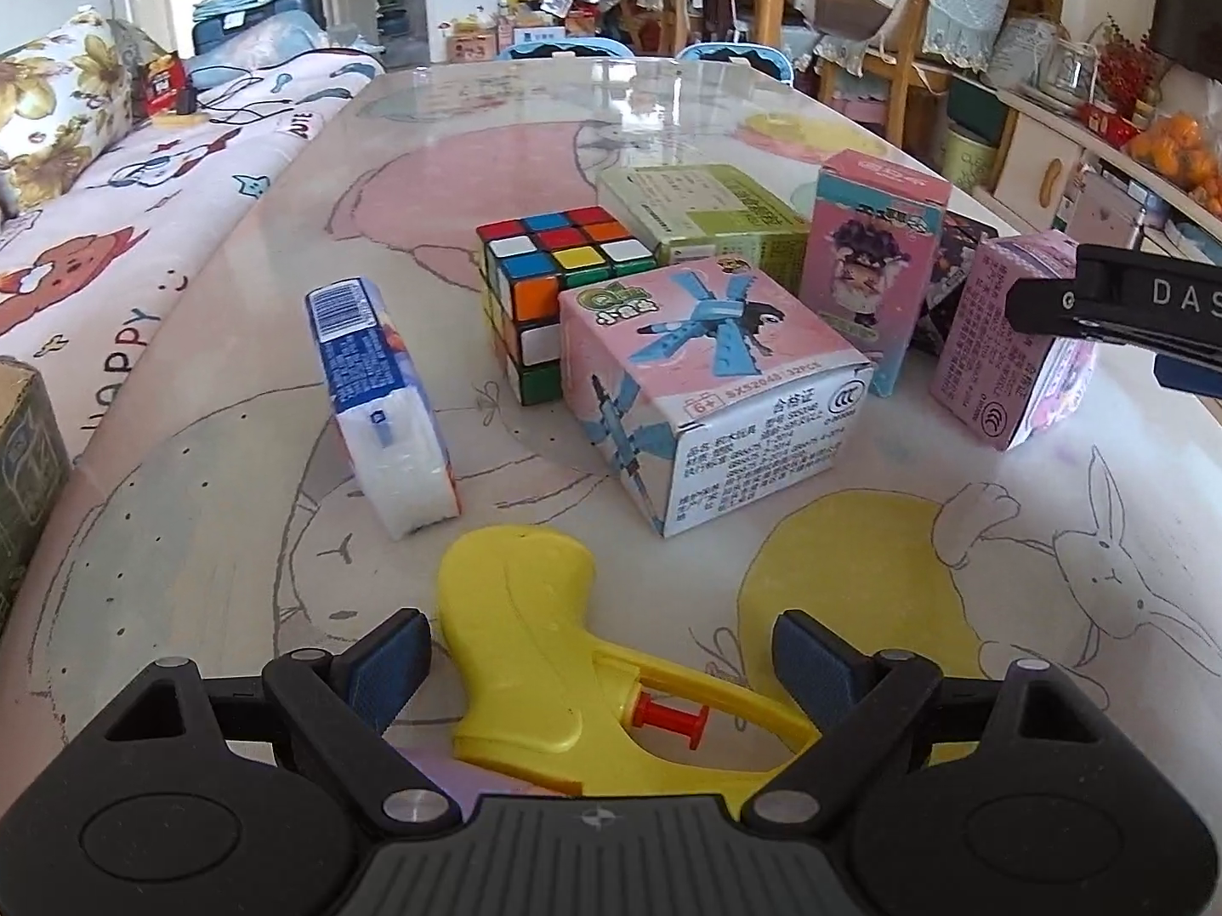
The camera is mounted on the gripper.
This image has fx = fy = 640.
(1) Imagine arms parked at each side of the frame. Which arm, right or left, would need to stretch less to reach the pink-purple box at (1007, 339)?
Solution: right
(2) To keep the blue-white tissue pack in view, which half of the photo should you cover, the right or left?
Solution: right
